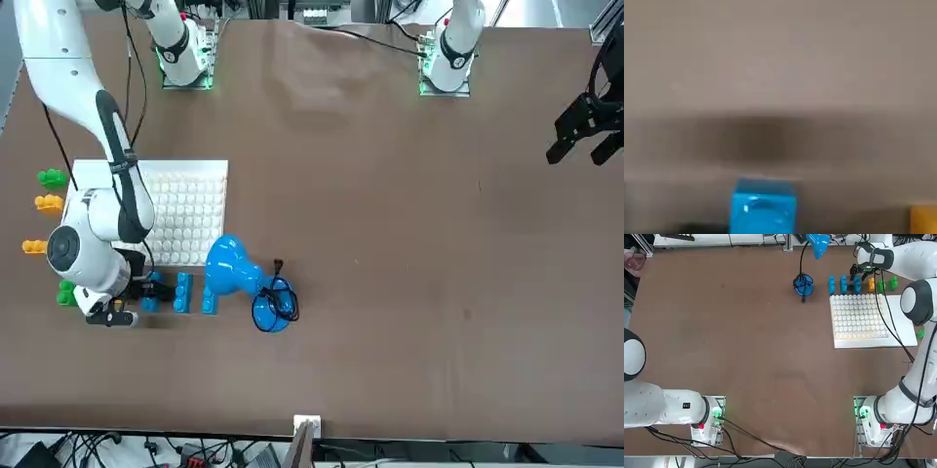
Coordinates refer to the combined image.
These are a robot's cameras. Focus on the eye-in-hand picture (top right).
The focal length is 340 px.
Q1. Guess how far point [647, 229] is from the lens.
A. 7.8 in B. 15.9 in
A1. A. 7.8 in

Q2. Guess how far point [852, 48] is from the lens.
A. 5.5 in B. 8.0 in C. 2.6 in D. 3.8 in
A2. B. 8.0 in

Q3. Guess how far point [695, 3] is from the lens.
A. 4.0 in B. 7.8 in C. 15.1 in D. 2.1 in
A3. B. 7.8 in

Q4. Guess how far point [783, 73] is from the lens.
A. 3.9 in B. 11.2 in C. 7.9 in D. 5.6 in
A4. C. 7.9 in

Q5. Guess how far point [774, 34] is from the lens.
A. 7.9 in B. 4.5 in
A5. A. 7.9 in

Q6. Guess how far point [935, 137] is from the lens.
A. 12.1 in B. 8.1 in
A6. B. 8.1 in

